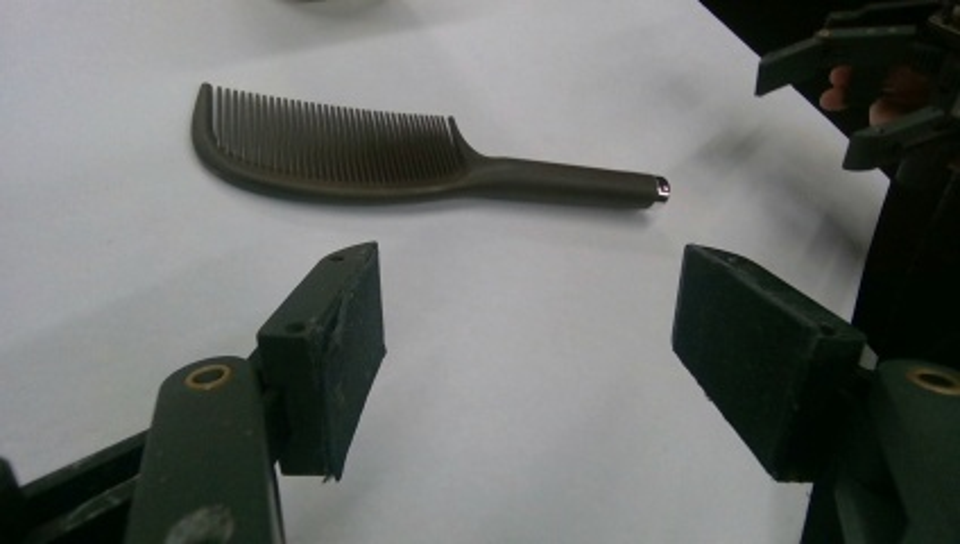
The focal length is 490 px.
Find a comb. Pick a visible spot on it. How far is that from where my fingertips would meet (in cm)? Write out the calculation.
Where the fingertips would meet: at (524, 281), depth ~ 11.2 cm
Comb: at (386, 155), depth ~ 20.6 cm
Ahead = object depth - fingertip depth = 20.6 - 11.2 = 9.4 cm
Right of the fingertips ~ -4.9 cm
Down from the fingertips ~ -5.1 cm
Distance = sqrt(ahead**2 + right**2 + down**2) = sqrt(9.4**2 + (-4.9)**2 + (-5.1)**2) = 11.8 cm
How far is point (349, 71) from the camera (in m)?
0.228
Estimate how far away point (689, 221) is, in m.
0.291
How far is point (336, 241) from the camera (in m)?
0.180
